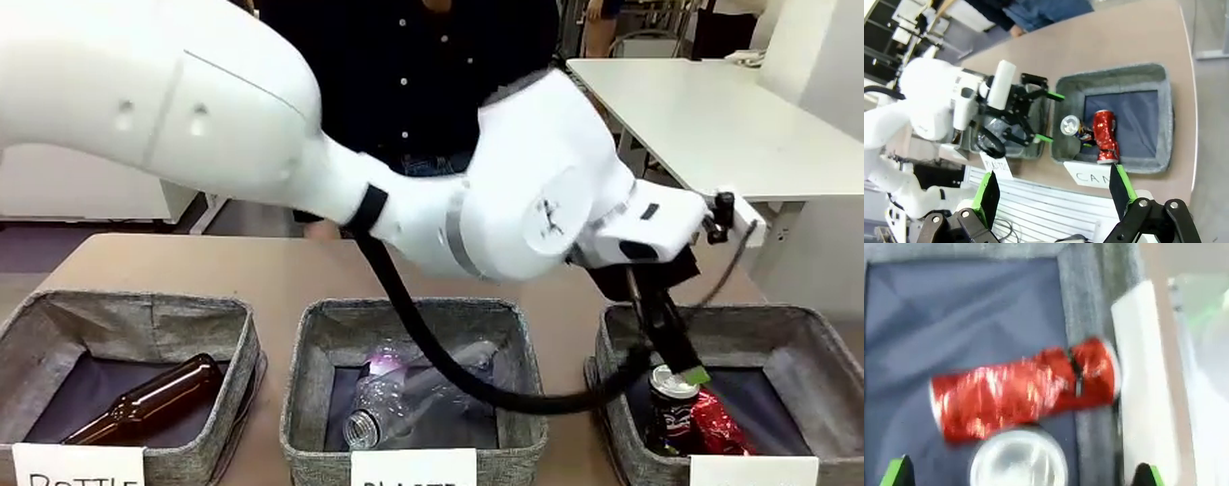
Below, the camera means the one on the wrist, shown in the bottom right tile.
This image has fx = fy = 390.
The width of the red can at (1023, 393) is 1.7 inches.
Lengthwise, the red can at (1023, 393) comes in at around 4.9 inches.
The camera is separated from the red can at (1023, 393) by 10.0 inches.
